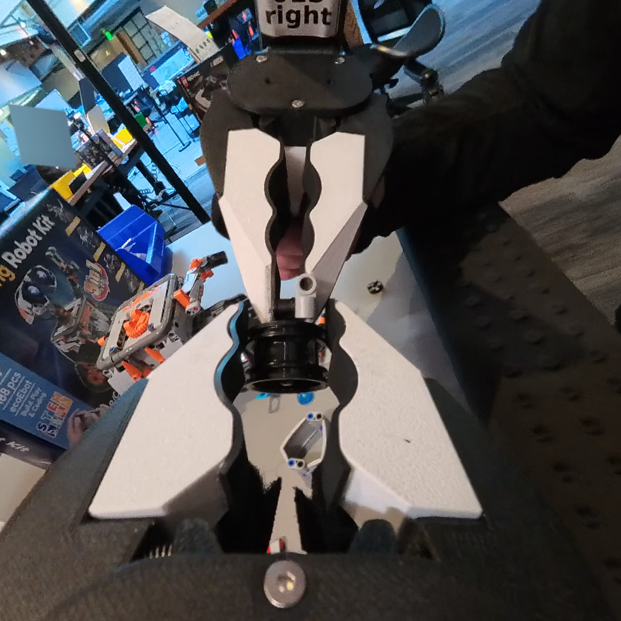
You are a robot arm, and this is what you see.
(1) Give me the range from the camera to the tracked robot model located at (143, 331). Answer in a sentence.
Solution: The distance from the camera to the tracked robot model located at (143, 331) is 320 mm.
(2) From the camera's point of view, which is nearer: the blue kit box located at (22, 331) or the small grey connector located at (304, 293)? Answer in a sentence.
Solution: Of the two, the blue kit box located at (22, 331) and the small grey connector located at (304, 293), the one nearest the camera is the small grey connector.
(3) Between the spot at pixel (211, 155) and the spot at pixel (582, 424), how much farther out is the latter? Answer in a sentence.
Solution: The additional distance from the camera to the spot at pixel (582, 424), beyond the spot at pixel (211, 155), is 38 mm.
